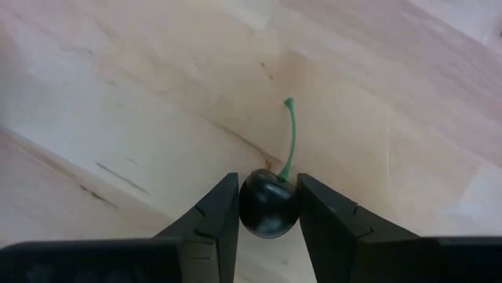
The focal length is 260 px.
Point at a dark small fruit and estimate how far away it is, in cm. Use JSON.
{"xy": [269, 196], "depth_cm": 9.0}
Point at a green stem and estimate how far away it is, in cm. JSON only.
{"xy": [290, 101], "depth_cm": 10.9}
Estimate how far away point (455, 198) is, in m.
0.11
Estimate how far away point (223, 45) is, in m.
0.11
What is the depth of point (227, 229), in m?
0.07
